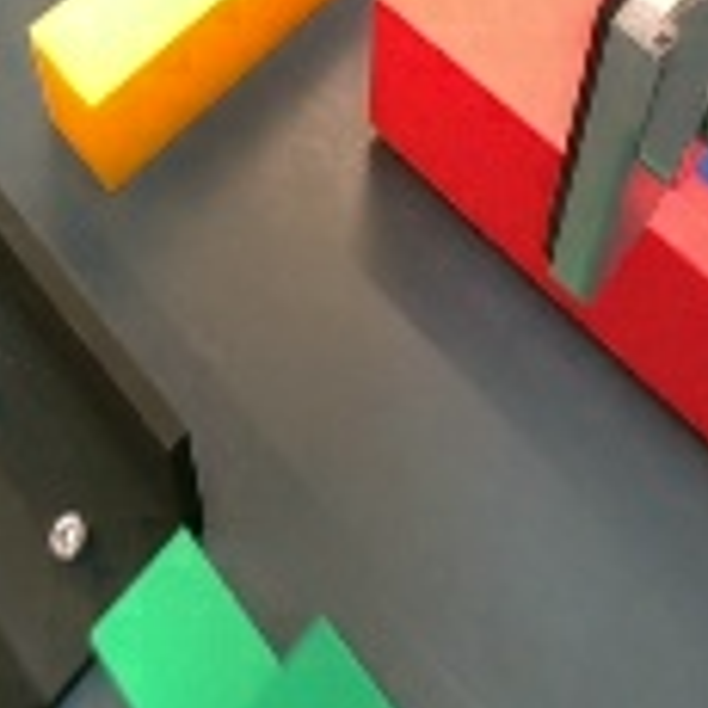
Distance to pixel <415, 618> exceeds distance to pixel <637, 21> by how much in inches?
Answer: 6.7 inches behind.
What's the range from the camera to pixel <138, 495> in inches?
Answer: 11.4 inches or so.
Tell me the distance from the viewpoint to pixel <33, 89>. Measure in inches.
Answer: It's 14.0 inches away.
I'd like the distance from the camera to pixel <483, 507>. Measure in inches.
Answer: It's roughly 11.7 inches from the lens.
does pixel <470, 587> sit closer to the lens than pixel <132, 144> does
Answer: yes
